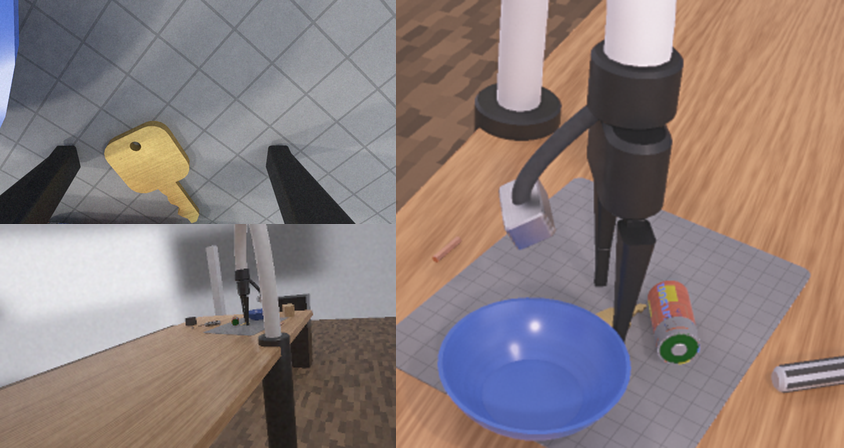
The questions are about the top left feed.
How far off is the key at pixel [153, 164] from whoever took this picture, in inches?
Looks like 4.0 inches.
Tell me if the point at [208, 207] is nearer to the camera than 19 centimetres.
Yes.
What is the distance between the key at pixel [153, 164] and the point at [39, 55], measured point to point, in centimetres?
Close to 5.1 centimetres.
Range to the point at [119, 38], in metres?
0.085 metres from the camera.
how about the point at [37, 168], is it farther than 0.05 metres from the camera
Yes.
